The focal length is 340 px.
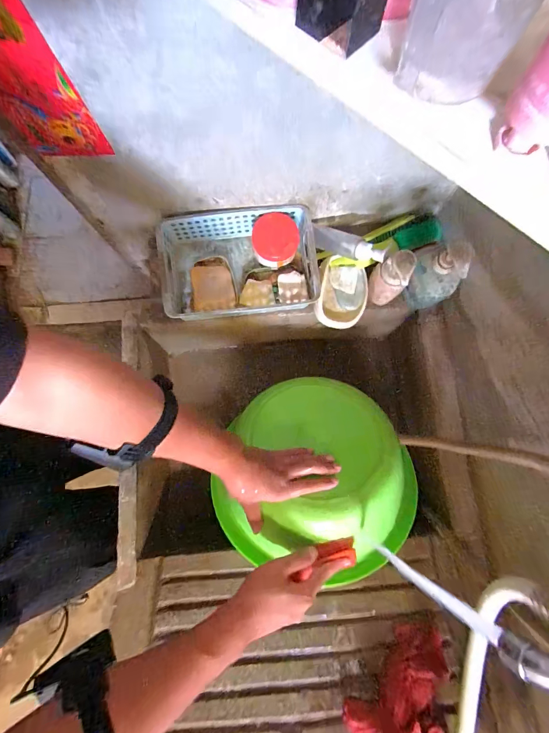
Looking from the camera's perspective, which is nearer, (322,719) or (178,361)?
(322,719)

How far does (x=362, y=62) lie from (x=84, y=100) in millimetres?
323

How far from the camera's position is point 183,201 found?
0.560 meters

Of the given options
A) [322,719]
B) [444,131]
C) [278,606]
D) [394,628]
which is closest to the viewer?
[444,131]

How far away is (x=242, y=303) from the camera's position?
61.6cm

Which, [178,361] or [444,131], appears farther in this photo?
[178,361]

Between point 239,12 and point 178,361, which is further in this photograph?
point 178,361

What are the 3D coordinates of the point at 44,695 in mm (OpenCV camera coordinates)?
(-216, 309, 320)

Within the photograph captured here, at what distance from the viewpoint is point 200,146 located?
18.61 inches

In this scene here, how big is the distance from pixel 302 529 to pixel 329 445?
0.133 m

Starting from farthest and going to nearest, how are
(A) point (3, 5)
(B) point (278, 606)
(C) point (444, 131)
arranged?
(B) point (278, 606), (A) point (3, 5), (C) point (444, 131)

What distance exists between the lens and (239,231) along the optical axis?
0.636 meters

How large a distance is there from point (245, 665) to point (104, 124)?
75.8cm

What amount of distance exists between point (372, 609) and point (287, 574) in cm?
19.0

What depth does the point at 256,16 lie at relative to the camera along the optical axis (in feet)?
0.838

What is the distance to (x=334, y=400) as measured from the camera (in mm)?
603

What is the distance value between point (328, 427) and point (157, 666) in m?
0.372

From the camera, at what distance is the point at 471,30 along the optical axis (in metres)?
0.195

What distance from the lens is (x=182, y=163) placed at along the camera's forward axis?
0.495 meters

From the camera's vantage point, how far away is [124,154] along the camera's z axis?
18.38 inches

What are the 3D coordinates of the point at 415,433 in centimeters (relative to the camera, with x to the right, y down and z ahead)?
(26.1, 12.4, 62.9)

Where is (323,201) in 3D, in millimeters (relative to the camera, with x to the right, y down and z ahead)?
(83, -282, 584)

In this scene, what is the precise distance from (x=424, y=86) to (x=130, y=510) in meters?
0.655
